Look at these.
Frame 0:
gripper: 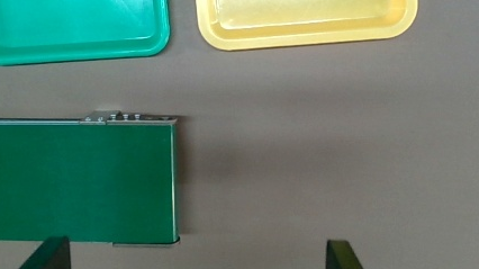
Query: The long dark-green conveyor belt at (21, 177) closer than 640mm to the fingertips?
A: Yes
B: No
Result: A
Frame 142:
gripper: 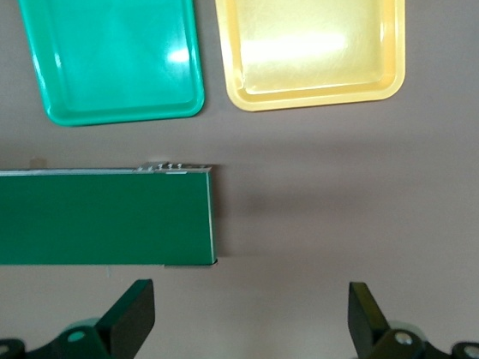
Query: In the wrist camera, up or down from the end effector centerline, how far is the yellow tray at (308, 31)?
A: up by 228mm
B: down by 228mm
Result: A
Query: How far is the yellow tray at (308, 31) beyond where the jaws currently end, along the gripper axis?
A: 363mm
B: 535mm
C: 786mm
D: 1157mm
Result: A
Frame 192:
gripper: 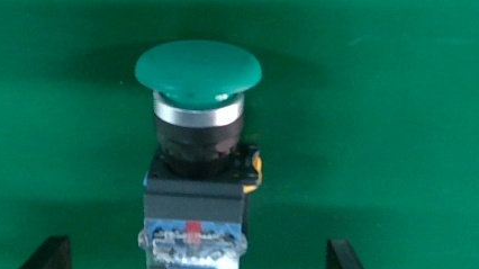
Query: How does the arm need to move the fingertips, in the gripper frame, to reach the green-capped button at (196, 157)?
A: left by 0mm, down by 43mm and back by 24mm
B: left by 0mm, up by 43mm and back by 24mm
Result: B
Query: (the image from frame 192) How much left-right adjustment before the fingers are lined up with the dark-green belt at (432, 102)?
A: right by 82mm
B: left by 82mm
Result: A
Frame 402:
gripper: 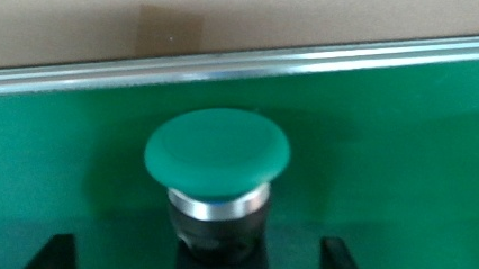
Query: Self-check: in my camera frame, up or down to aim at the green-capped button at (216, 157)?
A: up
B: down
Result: A
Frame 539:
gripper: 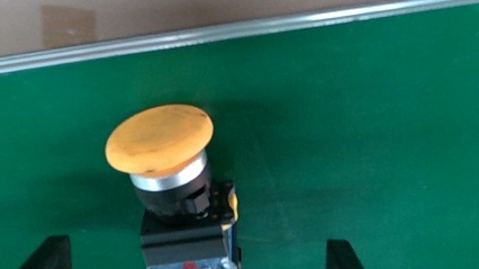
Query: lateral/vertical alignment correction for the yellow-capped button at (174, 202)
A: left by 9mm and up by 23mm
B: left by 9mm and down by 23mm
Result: A
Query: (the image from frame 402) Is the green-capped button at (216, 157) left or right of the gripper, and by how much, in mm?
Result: right by 6mm
